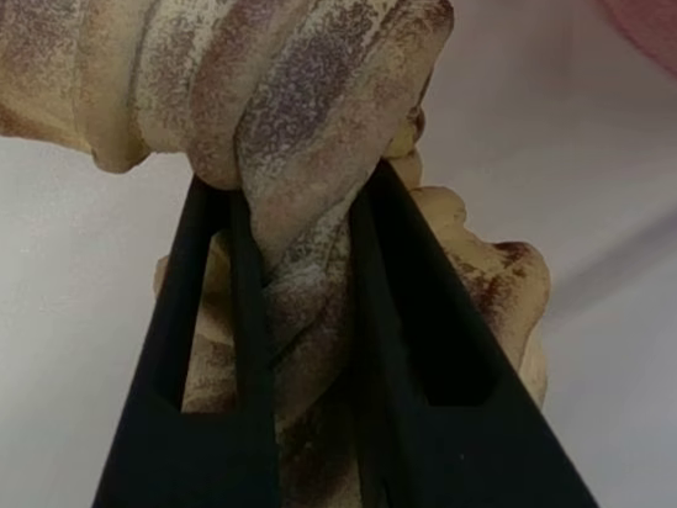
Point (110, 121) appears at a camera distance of 9 centimetres.
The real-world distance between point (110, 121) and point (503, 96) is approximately 10 centimetres.
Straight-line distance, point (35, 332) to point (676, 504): 15 centimetres.
